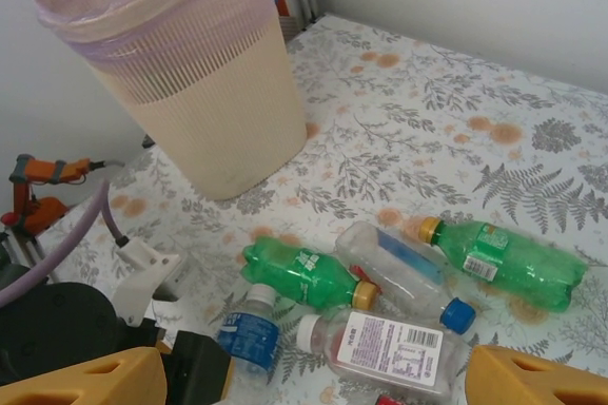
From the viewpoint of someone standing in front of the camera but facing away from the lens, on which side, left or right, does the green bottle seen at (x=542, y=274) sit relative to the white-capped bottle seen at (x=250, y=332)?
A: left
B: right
B

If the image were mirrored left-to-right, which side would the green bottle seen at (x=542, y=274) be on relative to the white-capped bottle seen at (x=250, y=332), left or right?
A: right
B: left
B

